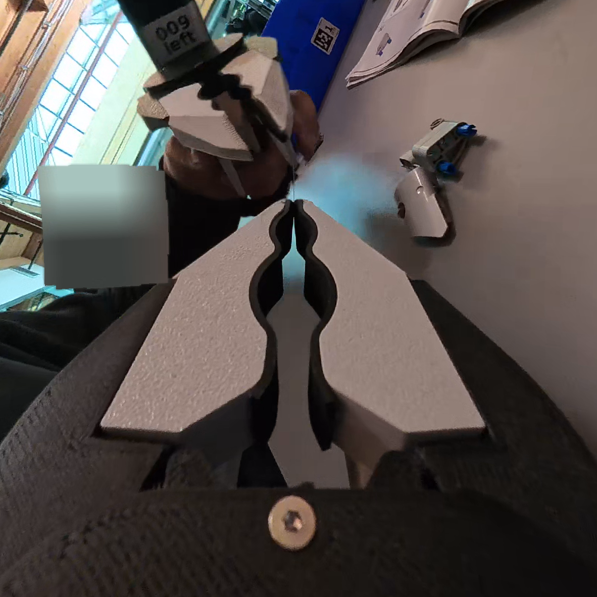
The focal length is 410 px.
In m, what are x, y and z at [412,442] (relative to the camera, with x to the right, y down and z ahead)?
(0.018, 0.021, 0.067)

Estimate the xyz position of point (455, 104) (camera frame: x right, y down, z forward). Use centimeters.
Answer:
(8.2, -10.2, 19.9)

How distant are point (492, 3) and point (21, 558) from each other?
0.252 meters

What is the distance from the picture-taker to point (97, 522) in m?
0.054

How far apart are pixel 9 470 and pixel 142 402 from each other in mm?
19

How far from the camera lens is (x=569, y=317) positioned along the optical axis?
112 millimetres

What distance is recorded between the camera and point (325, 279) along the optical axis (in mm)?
99

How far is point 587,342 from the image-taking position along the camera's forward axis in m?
0.106

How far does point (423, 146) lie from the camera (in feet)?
0.587

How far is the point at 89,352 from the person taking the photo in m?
0.078

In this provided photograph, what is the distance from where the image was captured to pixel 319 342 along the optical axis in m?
0.081

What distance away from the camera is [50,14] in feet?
14.601

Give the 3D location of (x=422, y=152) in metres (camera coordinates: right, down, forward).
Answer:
(0.056, -0.068, 0.178)

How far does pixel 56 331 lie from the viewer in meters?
0.396
